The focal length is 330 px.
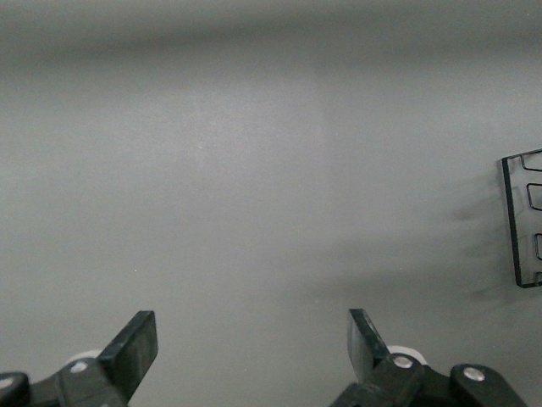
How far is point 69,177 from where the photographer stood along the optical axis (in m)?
0.573

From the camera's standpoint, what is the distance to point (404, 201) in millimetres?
558

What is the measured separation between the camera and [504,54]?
0.530m

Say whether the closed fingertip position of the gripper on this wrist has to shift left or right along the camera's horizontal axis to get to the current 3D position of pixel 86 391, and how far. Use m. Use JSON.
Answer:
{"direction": "left", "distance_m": 0.044}

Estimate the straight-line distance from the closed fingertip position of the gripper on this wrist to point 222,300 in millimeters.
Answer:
442

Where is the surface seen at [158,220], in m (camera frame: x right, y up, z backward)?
(-0.202, -0.023, -0.575)

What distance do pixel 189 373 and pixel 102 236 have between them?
0.971ft

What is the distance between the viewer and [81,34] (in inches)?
21.61

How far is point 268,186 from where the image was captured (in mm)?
563

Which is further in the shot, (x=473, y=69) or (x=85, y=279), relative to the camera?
(x=85, y=279)

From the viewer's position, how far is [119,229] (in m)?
0.579

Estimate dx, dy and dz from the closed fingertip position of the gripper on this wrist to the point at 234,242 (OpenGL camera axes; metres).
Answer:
(-0.059, 0.000, -0.411)

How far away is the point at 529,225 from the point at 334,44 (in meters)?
0.450

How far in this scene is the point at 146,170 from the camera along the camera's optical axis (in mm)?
567

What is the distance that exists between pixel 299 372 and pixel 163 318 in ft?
0.873

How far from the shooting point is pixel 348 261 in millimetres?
571

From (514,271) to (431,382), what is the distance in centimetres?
59.3

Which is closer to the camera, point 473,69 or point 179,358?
point 473,69

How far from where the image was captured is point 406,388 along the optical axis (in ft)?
0.305

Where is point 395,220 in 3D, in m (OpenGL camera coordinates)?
(0.208, -0.023, -0.562)

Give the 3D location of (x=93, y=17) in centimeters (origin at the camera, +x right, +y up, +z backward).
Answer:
(-30.2, 31.8, -54.6)

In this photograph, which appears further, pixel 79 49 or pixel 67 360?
pixel 67 360

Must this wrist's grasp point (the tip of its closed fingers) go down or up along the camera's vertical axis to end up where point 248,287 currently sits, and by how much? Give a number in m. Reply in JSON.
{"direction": "down", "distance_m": 0.081}

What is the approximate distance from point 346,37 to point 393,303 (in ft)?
1.505

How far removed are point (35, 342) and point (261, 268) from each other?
0.446m
